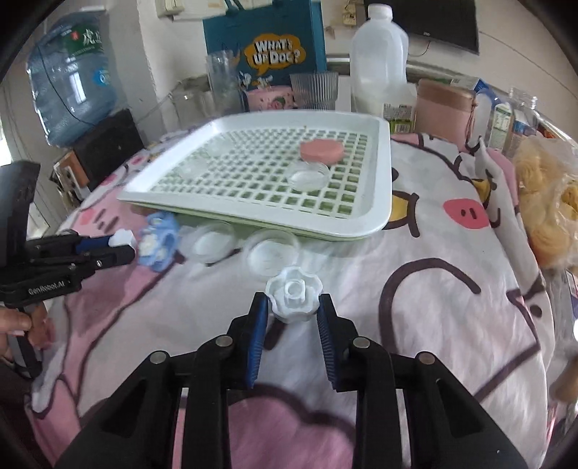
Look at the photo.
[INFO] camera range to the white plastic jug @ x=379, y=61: 23.6 centimetres
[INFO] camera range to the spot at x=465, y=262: 13.7 centimetres
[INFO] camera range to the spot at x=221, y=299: 14.4 centimetres
